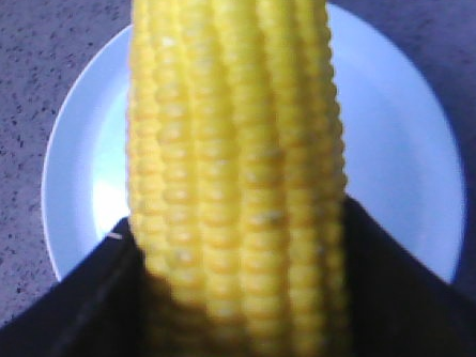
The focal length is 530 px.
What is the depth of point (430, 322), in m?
0.072
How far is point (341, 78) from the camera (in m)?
0.249
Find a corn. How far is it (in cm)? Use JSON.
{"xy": [236, 180], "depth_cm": 8.6}
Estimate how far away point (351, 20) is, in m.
0.238
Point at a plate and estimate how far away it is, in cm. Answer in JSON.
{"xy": [403, 167], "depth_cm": 23.6}
